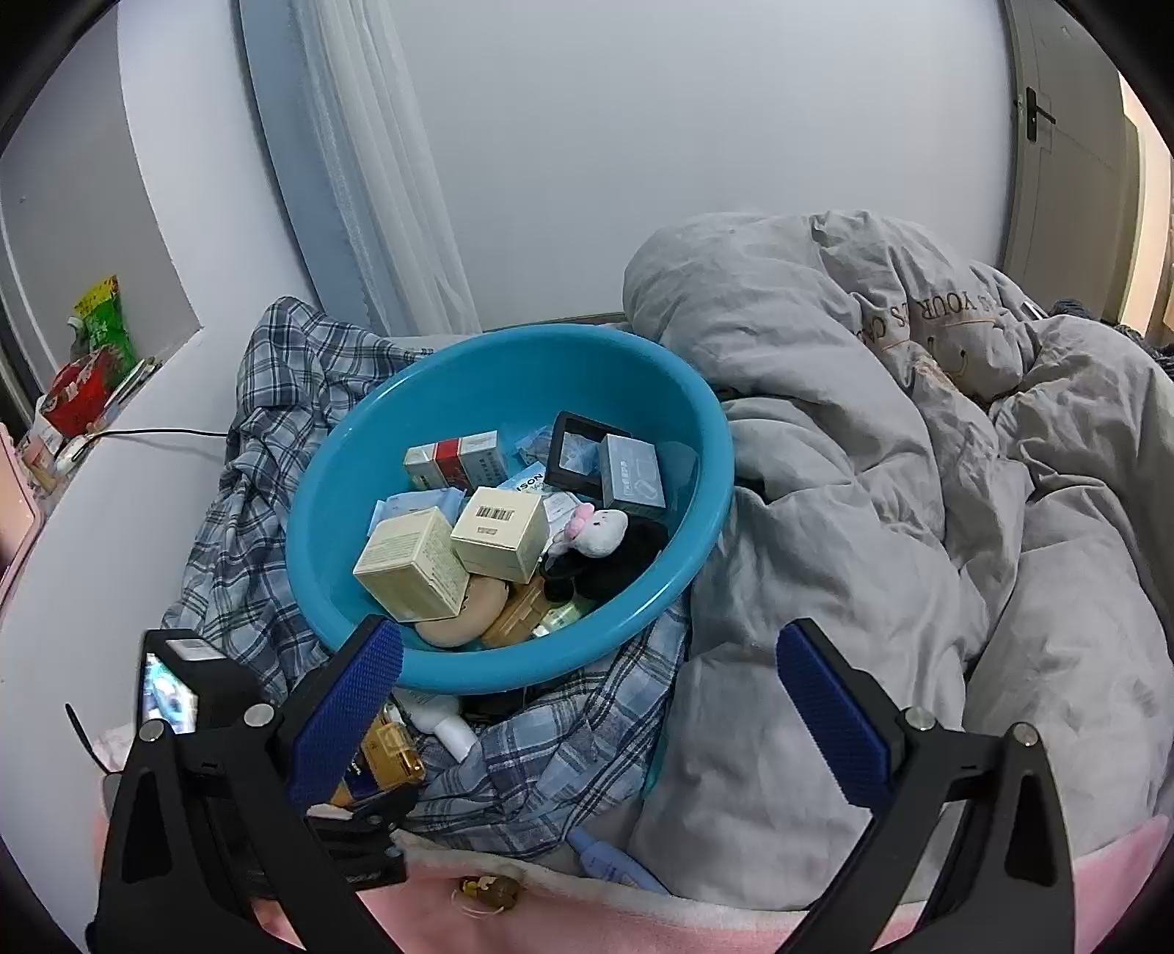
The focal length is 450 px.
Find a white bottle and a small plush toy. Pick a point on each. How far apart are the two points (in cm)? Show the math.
White bottle: at (434, 713), depth ≈ 25.9 cm
Small plush toy: at (593, 531), depth ≈ 26.9 cm
Gap in the image plane ≈ 16.0 cm
Depth gap = 26.9 - 25.9 = 1.0 cm
Straight-line distance = √(gap in the image plane² + depth gap²) = √(16.0² + 1.0²) = 16.0 cm
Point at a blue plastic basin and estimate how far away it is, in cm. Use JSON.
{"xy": [511, 382], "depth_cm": 44.3}
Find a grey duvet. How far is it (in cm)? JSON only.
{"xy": [955, 488], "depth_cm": 26.9}
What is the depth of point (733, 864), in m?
0.147
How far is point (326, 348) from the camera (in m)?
0.541
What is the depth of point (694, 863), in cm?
15.8
